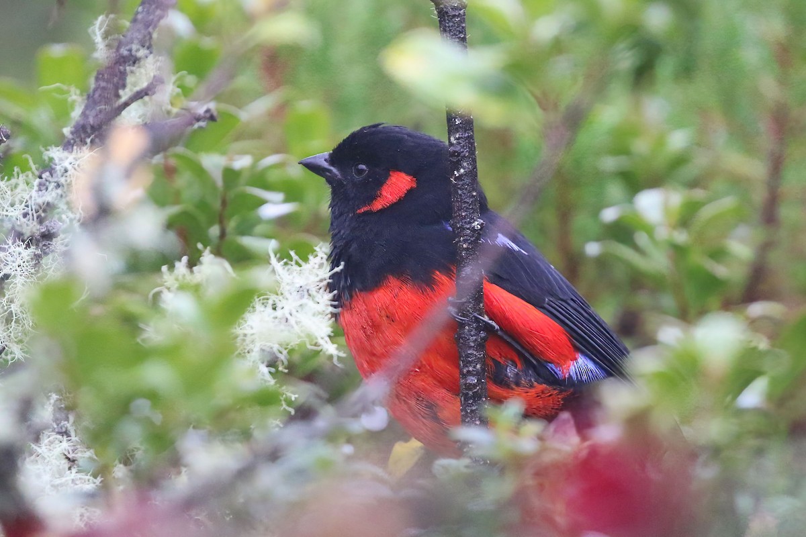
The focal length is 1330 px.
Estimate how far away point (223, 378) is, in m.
0.323
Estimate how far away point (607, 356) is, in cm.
53.1
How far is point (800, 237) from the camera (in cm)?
57.3
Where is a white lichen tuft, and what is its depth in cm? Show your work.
Location: (290, 314)
Endpoints: (259, 370), (326, 246)
Apparent size = sqrt((326 - 259)^2 + (370 - 246)^2) = 141 px
Real size: about 4.1 cm
Distance from the camera = focal length * real size / apparent size = 1330 * 4.1 / 141 = 38.7 cm
